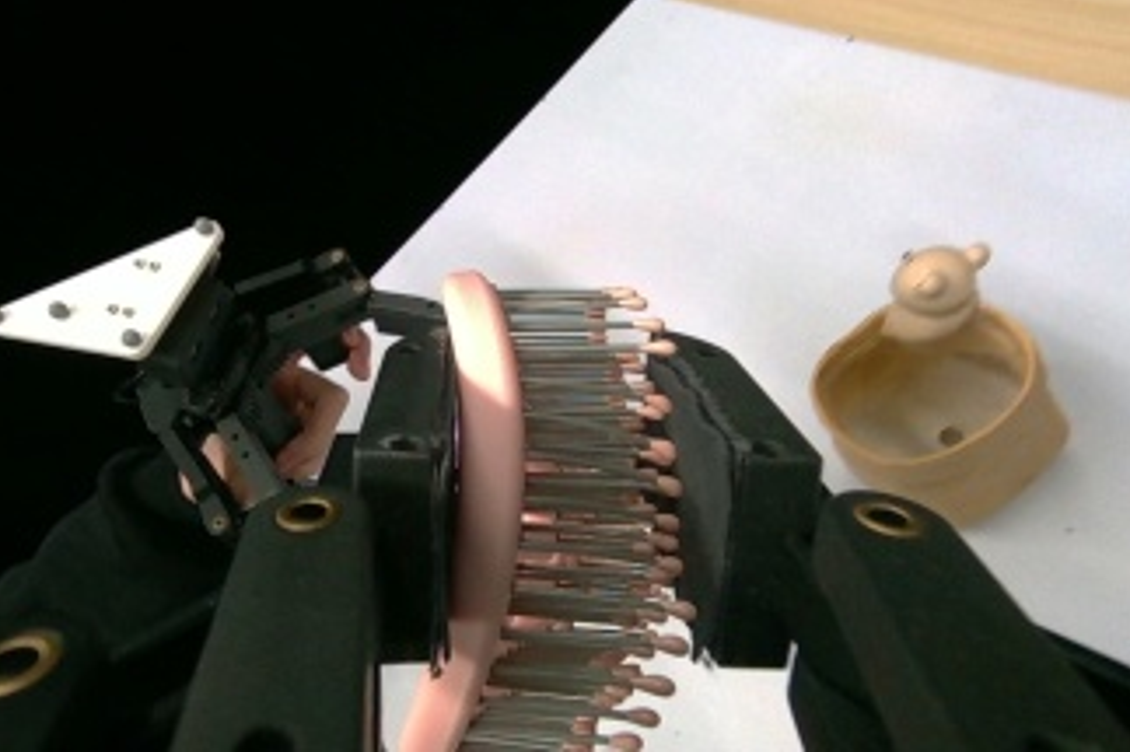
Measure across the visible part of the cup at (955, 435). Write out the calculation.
True span ≈ 9.2 cm
Endpoints: (890, 305), (993, 511)
Apparent span = √((993 − 890)² + (511 − 305)²) = 230 px
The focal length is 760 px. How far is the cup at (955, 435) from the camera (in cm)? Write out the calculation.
Depth = focal length × true span ÷ apparent span = 760 × 9.2 ÷ 230 = 30.4 cm
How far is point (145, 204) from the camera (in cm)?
107.3
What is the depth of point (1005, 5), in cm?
45.8
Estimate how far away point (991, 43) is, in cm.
45.1
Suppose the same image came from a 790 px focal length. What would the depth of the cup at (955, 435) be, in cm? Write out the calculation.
Depth = focal length × true span ÷ apparent span = 790 × 9.2 ÷ 230 = 31.6 cm
